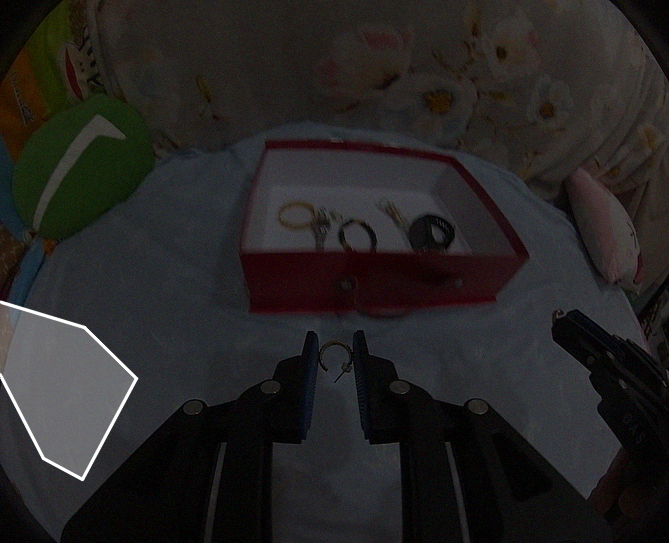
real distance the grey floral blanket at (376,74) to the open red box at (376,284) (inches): 16
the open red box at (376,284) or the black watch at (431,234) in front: open red box
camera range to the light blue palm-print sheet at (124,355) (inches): 8
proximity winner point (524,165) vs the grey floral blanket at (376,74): grey floral blanket at (376,74)
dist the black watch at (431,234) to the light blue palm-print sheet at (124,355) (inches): 16
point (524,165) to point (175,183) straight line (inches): 33
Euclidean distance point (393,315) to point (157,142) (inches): 25
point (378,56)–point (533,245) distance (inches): 19
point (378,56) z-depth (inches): 13
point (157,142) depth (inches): 18
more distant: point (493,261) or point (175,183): point (175,183)
